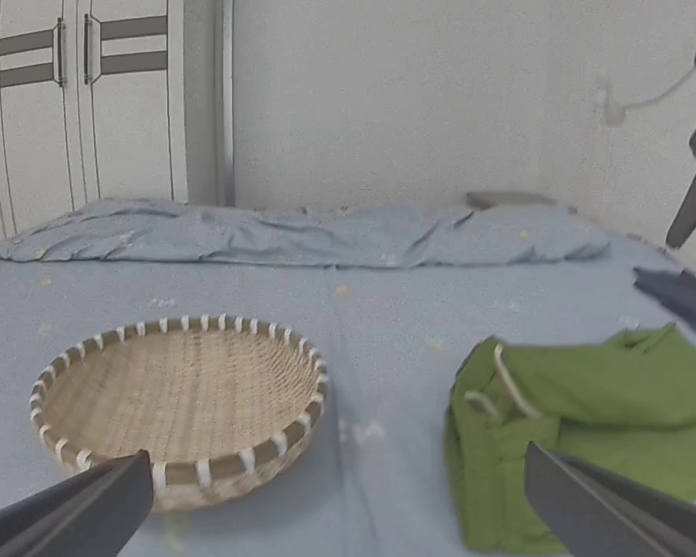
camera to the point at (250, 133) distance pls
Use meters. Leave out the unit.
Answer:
1.775
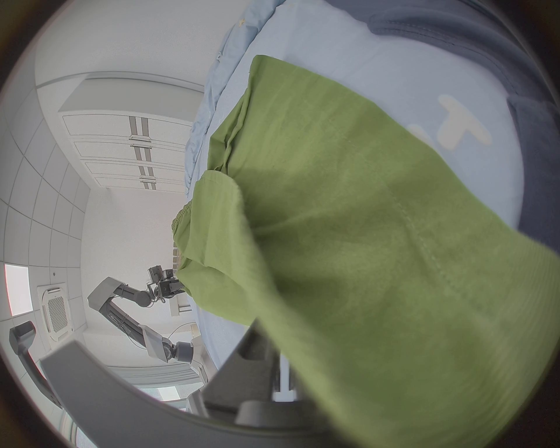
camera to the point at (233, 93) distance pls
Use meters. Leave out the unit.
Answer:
0.284
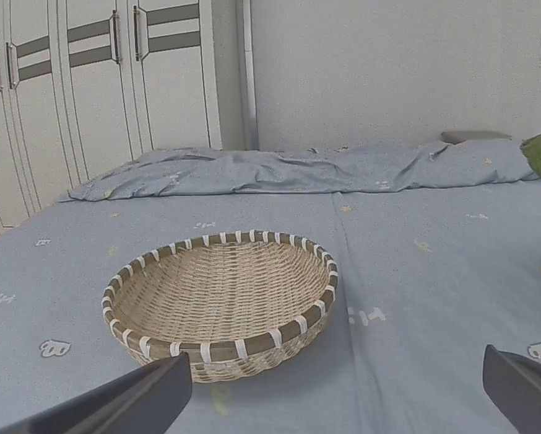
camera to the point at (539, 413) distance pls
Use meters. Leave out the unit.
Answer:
0.054
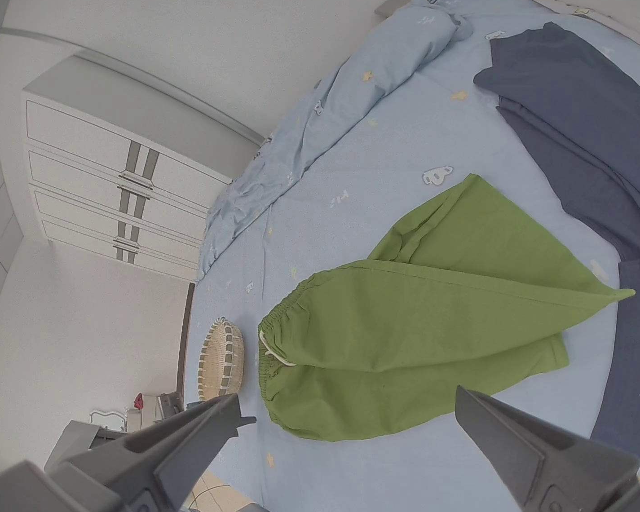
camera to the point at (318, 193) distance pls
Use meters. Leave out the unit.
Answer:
0.592
